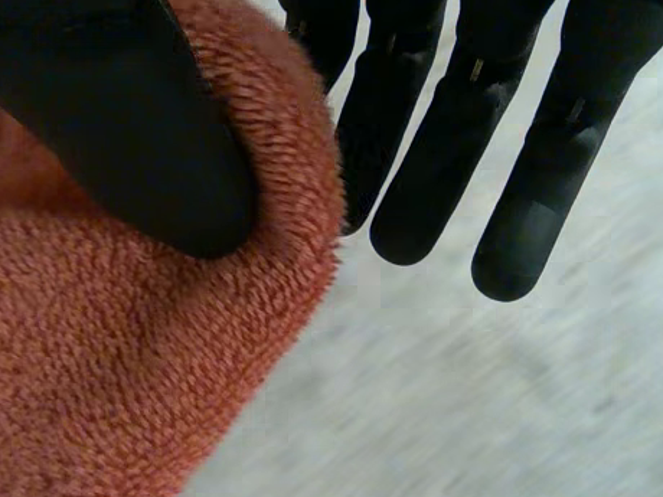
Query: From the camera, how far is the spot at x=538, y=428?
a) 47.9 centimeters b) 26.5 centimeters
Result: a) 47.9 centimeters
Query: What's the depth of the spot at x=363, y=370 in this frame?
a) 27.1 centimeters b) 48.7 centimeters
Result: b) 48.7 centimeters
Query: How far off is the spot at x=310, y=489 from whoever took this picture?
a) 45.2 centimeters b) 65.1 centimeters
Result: a) 45.2 centimeters
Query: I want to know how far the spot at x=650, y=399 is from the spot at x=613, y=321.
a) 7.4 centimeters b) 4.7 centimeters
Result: a) 7.4 centimeters
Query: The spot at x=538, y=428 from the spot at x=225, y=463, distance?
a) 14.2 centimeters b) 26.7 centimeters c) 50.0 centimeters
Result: b) 26.7 centimeters
